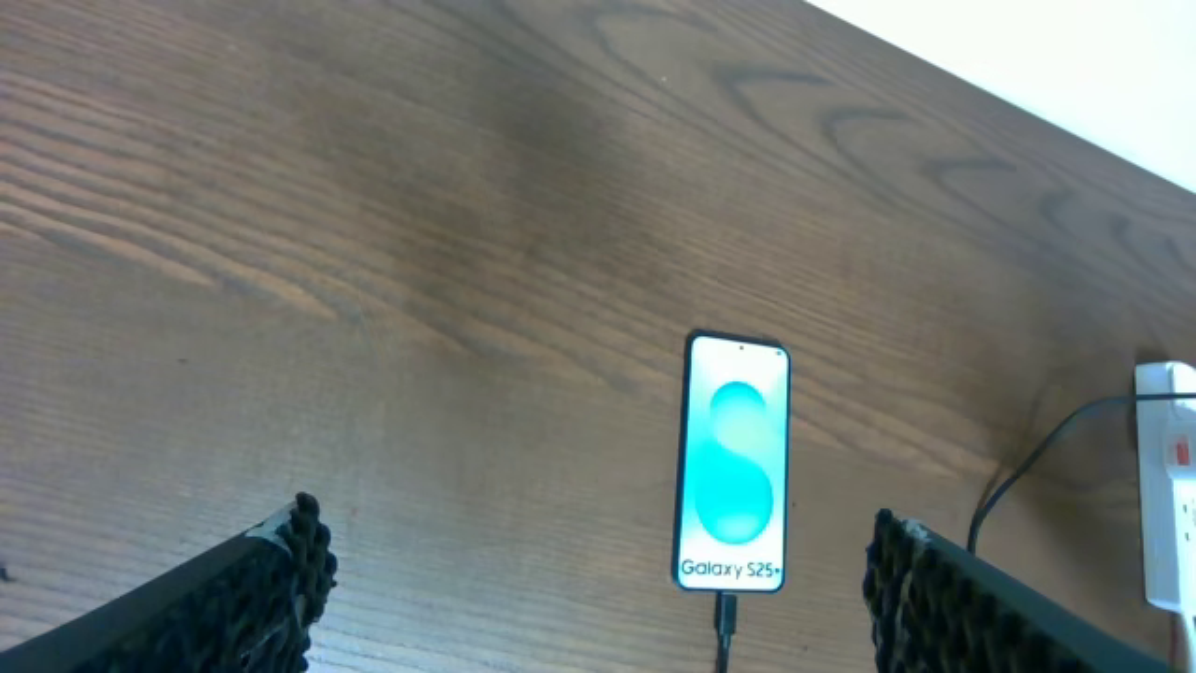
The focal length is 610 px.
1. How much length does the phone have, in millimeters? Roughly is fine.
158 mm
